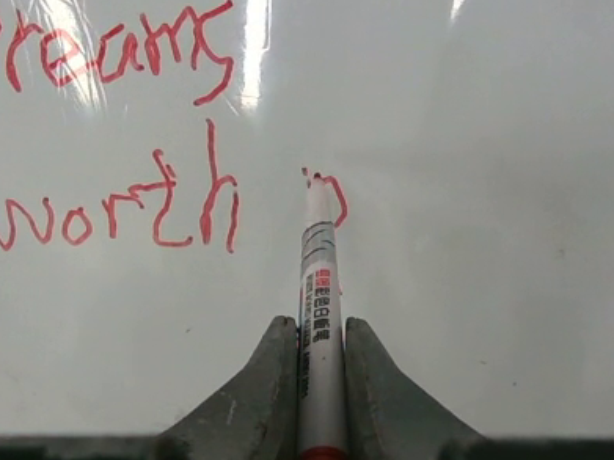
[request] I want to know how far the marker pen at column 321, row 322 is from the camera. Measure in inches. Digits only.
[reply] 5.4
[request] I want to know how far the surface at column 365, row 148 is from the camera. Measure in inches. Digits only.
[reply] 10.2
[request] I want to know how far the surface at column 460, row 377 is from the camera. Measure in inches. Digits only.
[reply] 11.2
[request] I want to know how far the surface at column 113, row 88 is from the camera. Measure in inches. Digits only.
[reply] 9.9
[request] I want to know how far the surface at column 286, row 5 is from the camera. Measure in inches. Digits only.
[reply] 9.5
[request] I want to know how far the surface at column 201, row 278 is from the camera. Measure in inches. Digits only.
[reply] 11.3
